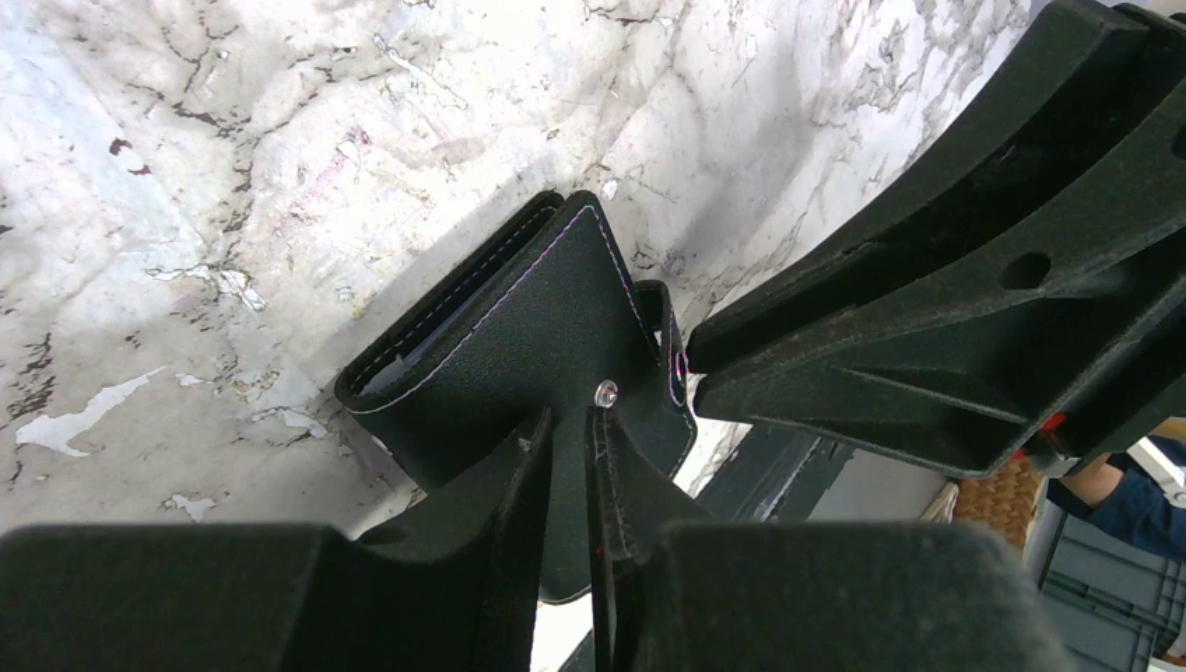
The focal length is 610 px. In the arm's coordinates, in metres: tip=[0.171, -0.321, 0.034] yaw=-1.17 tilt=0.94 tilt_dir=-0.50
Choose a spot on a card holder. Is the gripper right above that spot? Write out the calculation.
Card holder: at (537, 325)
Spot straight below the gripper: (504, 390)
Error right in the image: about -0.004 m
Error up in the image: about 0.024 m
Image right, in the arm's axes = (cos(yaw), sin(yaw)) = (cos(-1.17), sin(-1.17)) = (0.390, -0.921)
Image up, in the arm's axes = (-sin(yaw), cos(yaw)) = (0.921, 0.390)
Move = error right * image right + error up * image up = -0.004 * (0.390, -0.921) + 0.024 * (0.921, 0.390) = (0.021, 0.013) m
Target = tip + move = (0.171, -0.321) + (0.021, 0.013) = (0.192, -0.308) m
Distance to move = sqrt(0.021^2 + 0.013^2) = 0.025 m
Lined up (within 0.02 m)? 0.025 >= 0.02, so no
